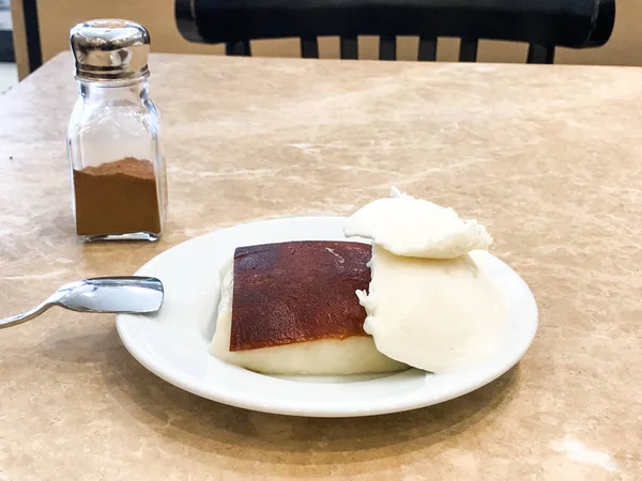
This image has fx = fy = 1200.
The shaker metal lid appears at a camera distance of 65.7 cm.
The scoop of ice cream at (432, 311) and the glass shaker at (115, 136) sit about 25.1 cm from each other.
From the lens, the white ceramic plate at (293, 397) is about 51.6 cm away.
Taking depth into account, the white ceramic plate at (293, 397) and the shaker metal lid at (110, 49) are 24.5 cm apart.
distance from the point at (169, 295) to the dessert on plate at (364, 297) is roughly 11.3 cm
